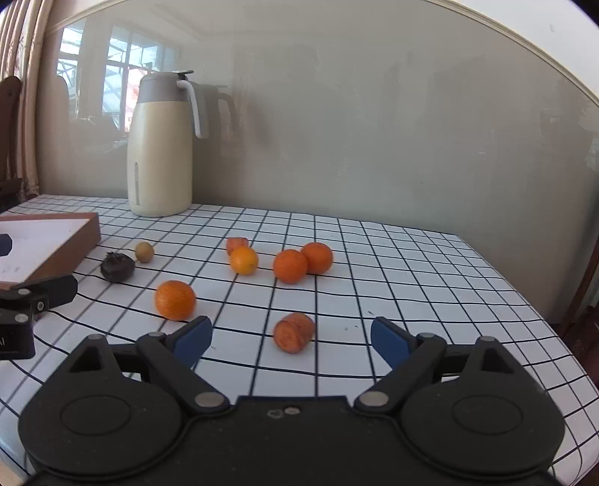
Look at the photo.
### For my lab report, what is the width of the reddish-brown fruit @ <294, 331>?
About 36 millimeters, judging by the image.

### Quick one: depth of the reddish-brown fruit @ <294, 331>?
Somewhere near 220 millimeters.

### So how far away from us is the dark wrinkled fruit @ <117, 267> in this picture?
Maybe 277 millimeters.

